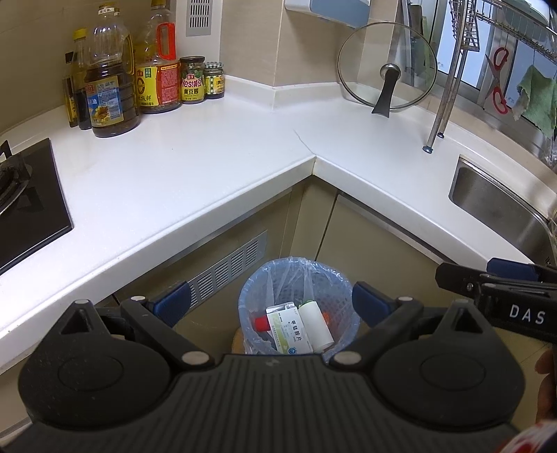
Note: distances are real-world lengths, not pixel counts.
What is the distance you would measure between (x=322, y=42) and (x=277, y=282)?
64.7cm

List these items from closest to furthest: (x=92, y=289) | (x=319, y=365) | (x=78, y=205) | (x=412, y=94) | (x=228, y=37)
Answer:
(x=319, y=365) < (x=92, y=289) < (x=78, y=205) < (x=228, y=37) < (x=412, y=94)

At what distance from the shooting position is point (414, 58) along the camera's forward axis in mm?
674

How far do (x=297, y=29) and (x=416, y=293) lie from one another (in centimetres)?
64.3

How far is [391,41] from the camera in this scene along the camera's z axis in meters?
0.675

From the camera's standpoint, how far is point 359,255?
19.27 inches

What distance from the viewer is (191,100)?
23.33 inches

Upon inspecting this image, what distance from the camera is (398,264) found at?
1.404ft

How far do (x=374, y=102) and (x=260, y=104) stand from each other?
455 millimetres

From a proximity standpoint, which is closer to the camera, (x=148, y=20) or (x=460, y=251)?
(x=460, y=251)

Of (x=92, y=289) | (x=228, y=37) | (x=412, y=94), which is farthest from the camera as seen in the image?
(x=412, y=94)

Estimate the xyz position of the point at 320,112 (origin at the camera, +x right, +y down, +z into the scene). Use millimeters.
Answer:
(128, -284, 628)

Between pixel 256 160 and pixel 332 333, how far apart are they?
398 mm

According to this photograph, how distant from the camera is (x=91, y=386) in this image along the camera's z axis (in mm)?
41

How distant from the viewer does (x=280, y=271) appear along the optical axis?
22.14 inches

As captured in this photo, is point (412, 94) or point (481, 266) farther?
point (412, 94)

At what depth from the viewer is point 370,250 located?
0.464 m

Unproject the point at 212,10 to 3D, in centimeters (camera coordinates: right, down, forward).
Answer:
(-16.1, -57.9, 52.2)

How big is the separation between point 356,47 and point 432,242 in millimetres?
740

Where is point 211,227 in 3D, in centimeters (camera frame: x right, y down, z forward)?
(-7.5, 0.7, 32.0)

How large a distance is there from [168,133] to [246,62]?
0.995 ft

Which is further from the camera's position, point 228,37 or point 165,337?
point 228,37

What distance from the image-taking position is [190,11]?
19.04 inches
